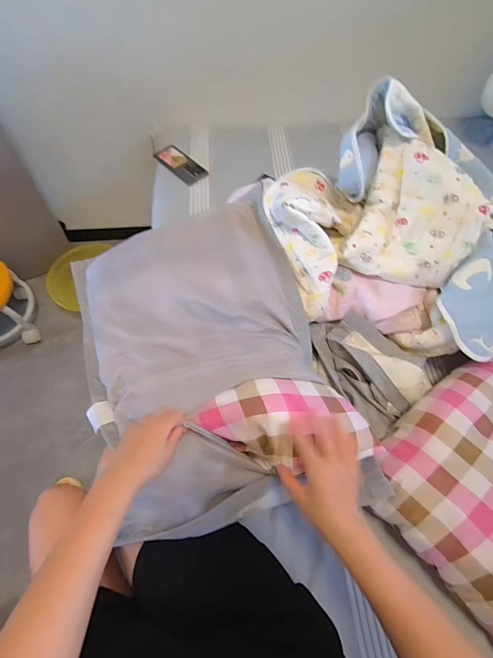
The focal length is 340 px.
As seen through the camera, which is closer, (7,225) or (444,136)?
(444,136)

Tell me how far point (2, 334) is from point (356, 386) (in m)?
1.11

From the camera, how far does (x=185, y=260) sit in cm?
64.8

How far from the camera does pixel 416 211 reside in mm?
613

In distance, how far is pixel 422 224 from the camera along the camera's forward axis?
61.0 cm

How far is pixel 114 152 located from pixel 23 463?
107.6 centimetres

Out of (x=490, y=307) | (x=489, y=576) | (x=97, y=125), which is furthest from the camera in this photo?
(x=97, y=125)

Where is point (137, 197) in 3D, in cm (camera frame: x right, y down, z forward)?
(-41.6, -50.4, 129.2)

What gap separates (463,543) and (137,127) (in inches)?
55.81

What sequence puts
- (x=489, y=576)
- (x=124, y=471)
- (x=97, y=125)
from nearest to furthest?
(x=124, y=471), (x=489, y=576), (x=97, y=125)

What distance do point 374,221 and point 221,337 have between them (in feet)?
1.18

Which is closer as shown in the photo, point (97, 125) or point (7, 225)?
point (7, 225)

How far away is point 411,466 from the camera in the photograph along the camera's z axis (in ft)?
1.66

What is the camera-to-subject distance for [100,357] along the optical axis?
24.71 inches

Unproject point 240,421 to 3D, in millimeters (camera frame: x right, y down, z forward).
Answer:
(-8, 130, 476)

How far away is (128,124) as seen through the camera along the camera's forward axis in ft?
3.89

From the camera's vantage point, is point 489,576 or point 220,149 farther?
point 220,149

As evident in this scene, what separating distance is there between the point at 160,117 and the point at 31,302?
792 mm

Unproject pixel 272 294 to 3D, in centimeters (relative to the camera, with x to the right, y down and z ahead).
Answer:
(5.1, -6.6, 64.8)

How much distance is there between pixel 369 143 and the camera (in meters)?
0.64

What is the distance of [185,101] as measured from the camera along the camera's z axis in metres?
1.17

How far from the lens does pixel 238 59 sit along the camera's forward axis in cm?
116.4

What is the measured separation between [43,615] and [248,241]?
58.9cm
